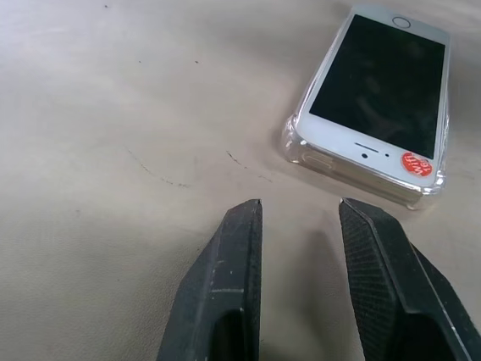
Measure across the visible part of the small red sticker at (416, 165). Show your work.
Real size ≈ 1.1 cm
Edges: (401, 158), (431, 173)
Size in the image = √((431 − 401)² + (173 − 158)²) = 34 px
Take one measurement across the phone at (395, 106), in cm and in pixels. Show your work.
Real size ≈ 5.9 cm
Edges: (314, 75), (448, 127)
Size in the image = √((448 − 314)² + (127 − 75)²) = 144 px
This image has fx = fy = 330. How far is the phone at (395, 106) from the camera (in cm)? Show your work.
Distance from the camera = focal length × real size ÷ size in the image = 330 × 5.9 ÷ 144 = 13.5 cm
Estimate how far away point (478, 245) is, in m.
0.118
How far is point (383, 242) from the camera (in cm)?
6.9
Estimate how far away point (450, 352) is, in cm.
5.3
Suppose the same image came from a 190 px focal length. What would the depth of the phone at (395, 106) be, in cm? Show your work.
Distance from the camera = focal length × real size ÷ size in the image = 190 × 5.9 ÷ 144 = 7.8 cm
